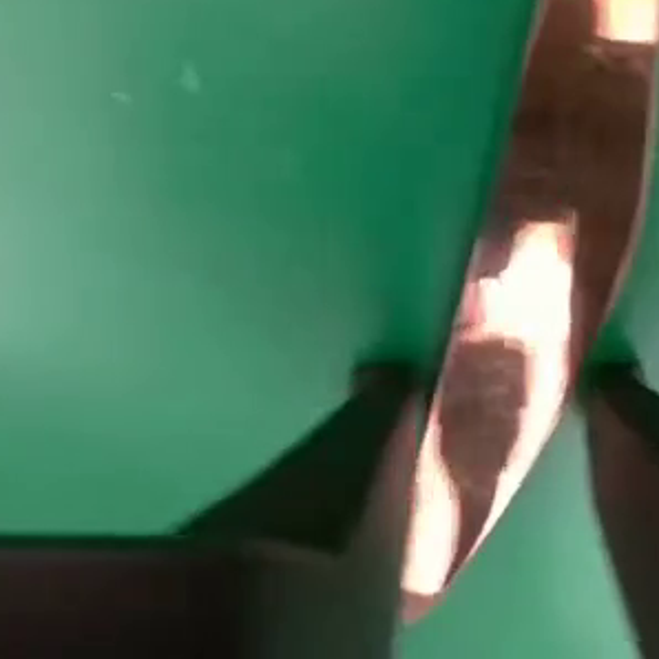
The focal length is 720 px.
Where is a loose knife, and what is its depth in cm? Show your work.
Location: (545, 262)
Endpoints: (485, 226), (626, 263)
Span in pixels = √((626 − 485)² + (263 − 226)²) = 146 px
True span ≈ 1.9 cm
Depth = focal length × true span / span in pixels = 720 × 1.9 / 146 = 9.4 cm
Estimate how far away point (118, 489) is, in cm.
11.7
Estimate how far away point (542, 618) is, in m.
0.126
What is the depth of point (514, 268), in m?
0.093
